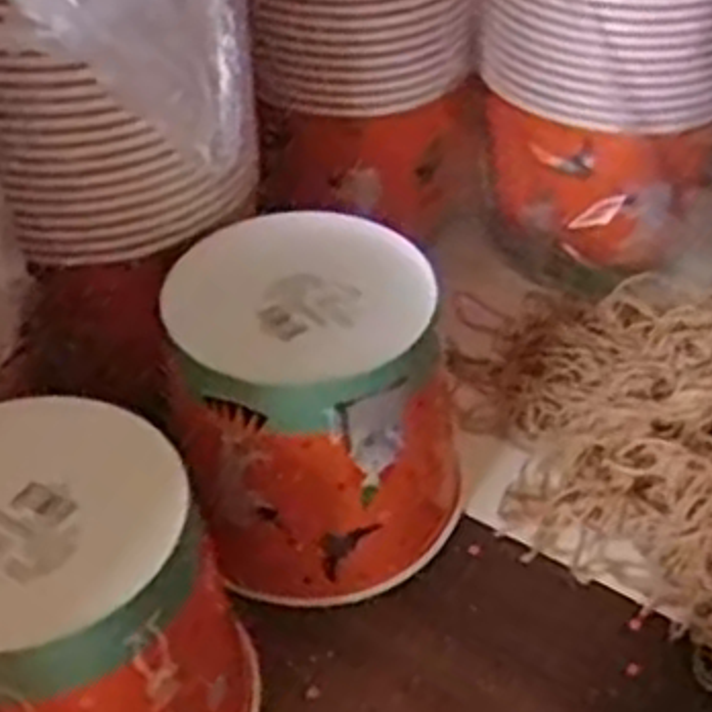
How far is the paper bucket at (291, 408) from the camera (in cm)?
59.1
